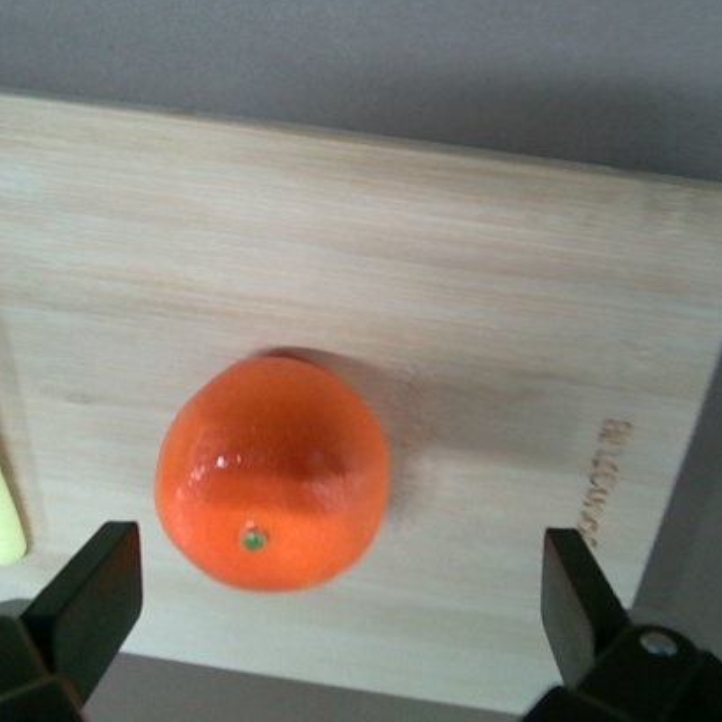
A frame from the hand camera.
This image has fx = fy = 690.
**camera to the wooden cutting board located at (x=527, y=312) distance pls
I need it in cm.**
about 22.9 cm

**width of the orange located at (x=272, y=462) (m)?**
about 0.072 m

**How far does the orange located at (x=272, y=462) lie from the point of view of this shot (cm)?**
about 19.8 cm

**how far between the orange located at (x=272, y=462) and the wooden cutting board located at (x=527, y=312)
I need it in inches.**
about 3.8 in

